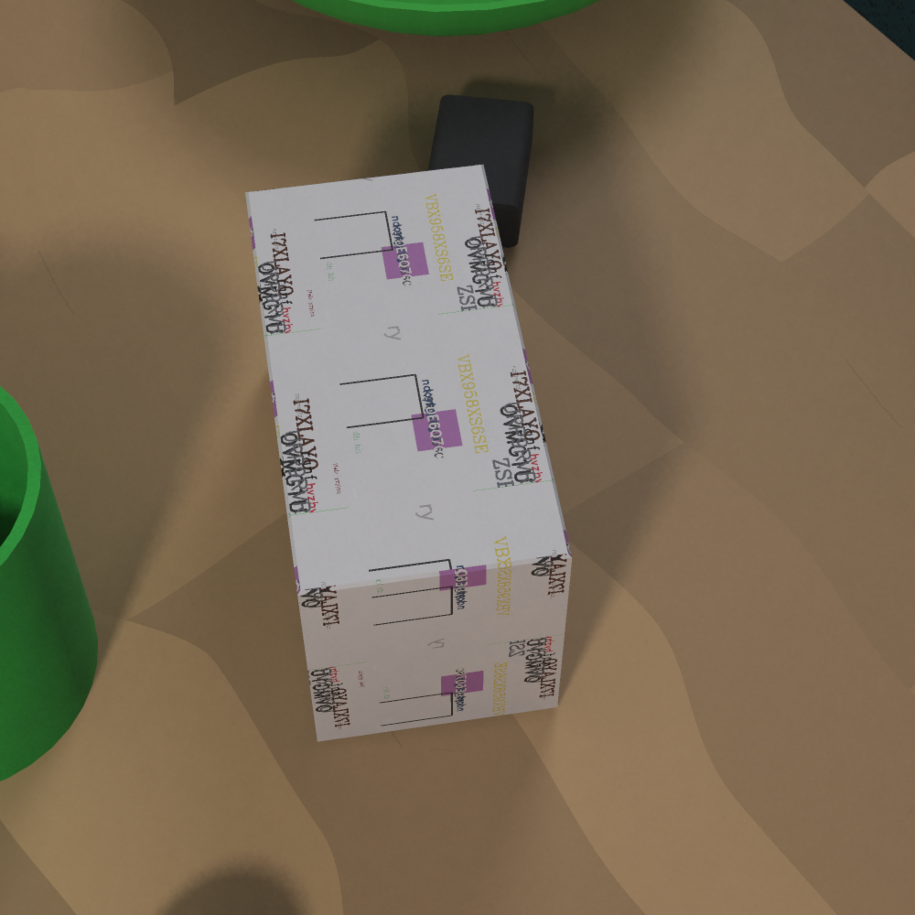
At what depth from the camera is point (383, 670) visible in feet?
1.52

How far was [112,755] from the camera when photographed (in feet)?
1.61

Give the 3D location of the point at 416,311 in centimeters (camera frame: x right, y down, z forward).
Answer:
(-1.0, -3.6, 47.3)

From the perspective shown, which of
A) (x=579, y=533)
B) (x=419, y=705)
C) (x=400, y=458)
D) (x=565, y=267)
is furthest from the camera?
(x=565, y=267)

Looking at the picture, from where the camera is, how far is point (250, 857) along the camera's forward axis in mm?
474

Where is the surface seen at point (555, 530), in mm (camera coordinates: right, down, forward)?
(23, 17, 437)

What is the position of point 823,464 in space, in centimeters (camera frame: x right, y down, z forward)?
(10.3, 0.2, 54.0)

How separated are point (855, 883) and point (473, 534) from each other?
13.3 centimetres

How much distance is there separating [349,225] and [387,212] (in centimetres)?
1.0

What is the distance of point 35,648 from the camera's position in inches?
17.95

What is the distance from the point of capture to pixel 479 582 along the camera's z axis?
437 millimetres

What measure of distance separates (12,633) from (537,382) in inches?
7.13

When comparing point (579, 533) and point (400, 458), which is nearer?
point (400, 458)

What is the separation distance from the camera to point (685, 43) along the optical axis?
0.64 m

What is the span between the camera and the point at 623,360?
1.840 ft

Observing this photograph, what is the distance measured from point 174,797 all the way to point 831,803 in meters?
0.17

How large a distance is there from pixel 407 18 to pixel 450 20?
1.3cm

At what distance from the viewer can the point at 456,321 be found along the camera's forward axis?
0.47 metres

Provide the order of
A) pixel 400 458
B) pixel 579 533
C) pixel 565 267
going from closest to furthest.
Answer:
pixel 400 458 → pixel 579 533 → pixel 565 267

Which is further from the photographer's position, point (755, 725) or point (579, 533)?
point (579, 533)

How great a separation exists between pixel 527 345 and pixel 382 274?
94 mm

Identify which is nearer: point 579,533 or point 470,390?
point 470,390

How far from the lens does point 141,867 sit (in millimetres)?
472
